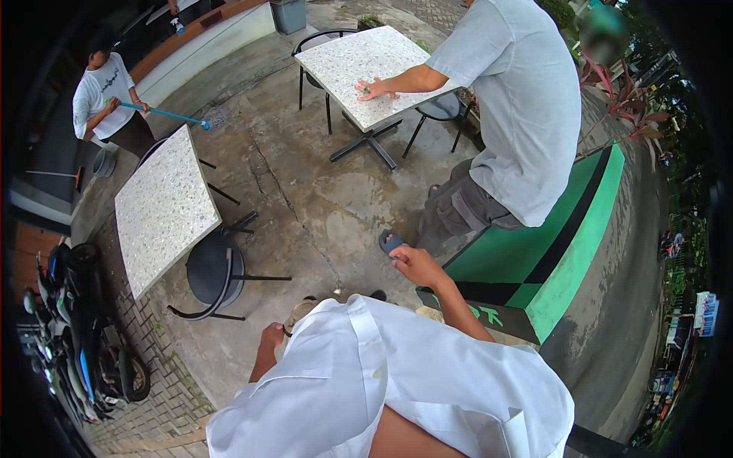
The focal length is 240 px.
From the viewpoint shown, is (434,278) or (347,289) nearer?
(434,278)

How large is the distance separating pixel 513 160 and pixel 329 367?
2.078ft

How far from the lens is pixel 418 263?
0.516 metres

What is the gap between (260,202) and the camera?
151.2cm

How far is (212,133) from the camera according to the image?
1505mm

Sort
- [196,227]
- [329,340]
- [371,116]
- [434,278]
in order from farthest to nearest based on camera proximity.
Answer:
[371,116], [196,227], [434,278], [329,340]

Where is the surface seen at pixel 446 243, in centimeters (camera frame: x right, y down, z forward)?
(56.0, 2.0, 159.5)

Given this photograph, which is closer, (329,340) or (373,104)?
(329,340)

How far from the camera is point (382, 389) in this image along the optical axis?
0.211 meters

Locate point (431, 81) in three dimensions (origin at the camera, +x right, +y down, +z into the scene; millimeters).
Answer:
(167, -414, 490)

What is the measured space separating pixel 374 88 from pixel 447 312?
0.795m

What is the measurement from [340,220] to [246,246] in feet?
2.199

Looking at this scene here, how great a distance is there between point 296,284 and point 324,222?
44.6 centimetres

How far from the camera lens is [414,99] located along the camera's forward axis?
851 millimetres

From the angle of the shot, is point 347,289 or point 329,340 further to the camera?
point 347,289

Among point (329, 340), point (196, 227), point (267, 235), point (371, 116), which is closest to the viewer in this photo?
point (329, 340)

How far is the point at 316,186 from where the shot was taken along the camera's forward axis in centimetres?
156.2

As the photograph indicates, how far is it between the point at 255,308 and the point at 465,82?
1628mm

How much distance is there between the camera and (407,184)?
162.9 centimetres

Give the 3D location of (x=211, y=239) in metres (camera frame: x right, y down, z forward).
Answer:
(-0.798, -0.006, 1.013)

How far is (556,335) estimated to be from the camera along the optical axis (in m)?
2.052

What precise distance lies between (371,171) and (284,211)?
0.662m

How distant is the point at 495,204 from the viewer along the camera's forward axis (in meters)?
0.637
